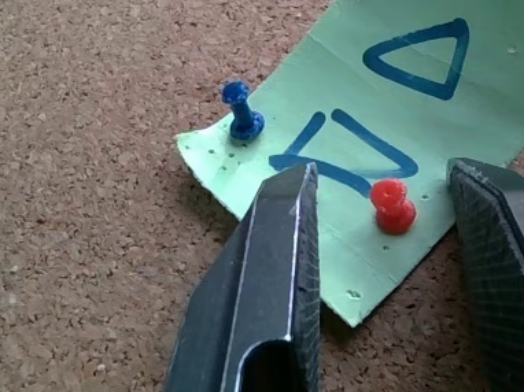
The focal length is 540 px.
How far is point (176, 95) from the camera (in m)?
0.126
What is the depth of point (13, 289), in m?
0.106
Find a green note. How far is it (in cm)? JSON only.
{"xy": [430, 121], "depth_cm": 10.9}
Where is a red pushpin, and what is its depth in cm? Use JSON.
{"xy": [393, 207], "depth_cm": 9.9}
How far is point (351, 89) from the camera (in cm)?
11.6
